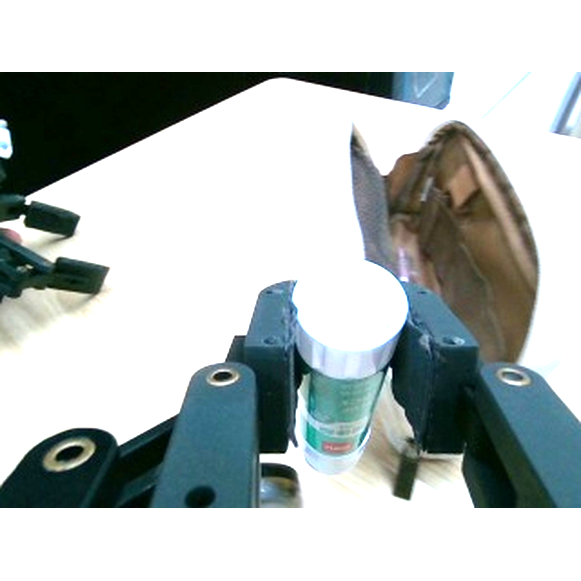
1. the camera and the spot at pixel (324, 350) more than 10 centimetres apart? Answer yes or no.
no
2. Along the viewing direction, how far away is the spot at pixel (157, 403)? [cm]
24.8 centimetres
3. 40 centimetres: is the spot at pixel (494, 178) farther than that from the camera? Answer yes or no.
no
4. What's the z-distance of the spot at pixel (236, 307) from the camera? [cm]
29.7 centimetres
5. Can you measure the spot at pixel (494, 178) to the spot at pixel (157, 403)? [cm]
23.6 centimetres
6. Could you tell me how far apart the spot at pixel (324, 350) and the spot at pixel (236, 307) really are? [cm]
21.7 centimetres
